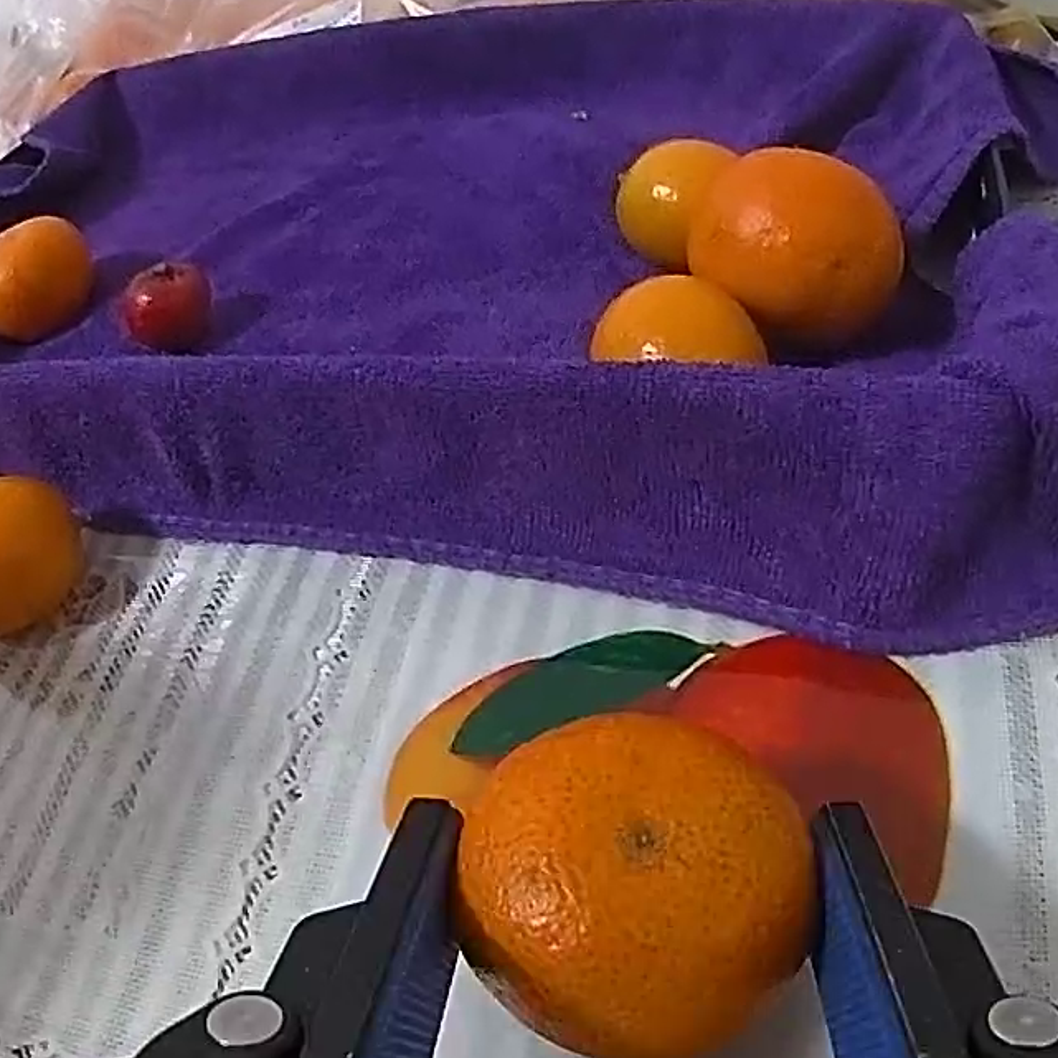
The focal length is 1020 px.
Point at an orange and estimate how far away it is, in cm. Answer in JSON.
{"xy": [636, 873], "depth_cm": 10.0}
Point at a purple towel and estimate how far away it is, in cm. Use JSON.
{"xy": [398, 195], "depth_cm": 27.8}
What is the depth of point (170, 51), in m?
0.347
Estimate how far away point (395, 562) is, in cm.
18.2
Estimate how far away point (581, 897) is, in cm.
9.9
